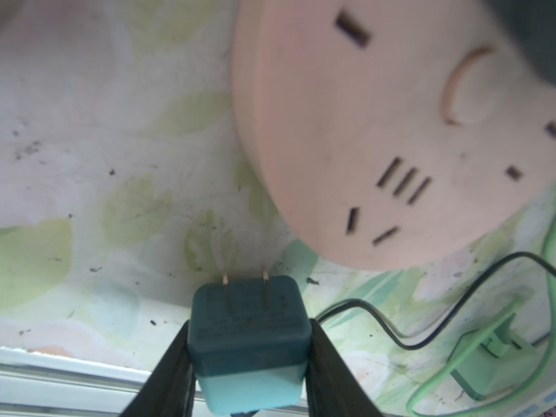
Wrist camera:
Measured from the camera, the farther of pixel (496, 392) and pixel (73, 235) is pixel (496, 392).
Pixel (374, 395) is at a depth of 218 mm.
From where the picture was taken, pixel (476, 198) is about 76 mm away.
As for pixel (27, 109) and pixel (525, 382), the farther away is pixel (525, 382).
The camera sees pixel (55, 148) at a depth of 58 mm.
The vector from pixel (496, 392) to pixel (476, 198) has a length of 210 mm.
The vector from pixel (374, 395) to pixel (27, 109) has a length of 281 mm.
